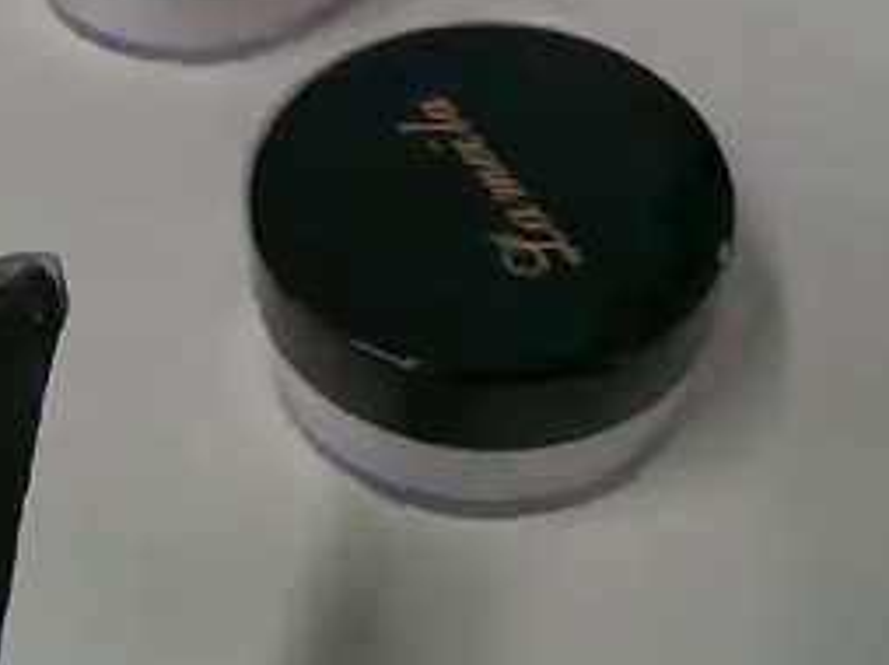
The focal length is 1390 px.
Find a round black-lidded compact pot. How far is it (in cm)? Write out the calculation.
Position in the image: (488, 204)
Edges: (491, 26), (491, 512)
Span in the image = 512 - 26 = 486 px
Real span: about 5.8 cm
Distance from the camera = focal length * real span / span in the image = 1390 * 5.8 / 486 = 16.6 cm
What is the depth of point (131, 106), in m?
0.213
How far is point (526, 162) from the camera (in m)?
0.157
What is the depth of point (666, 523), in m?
0.157
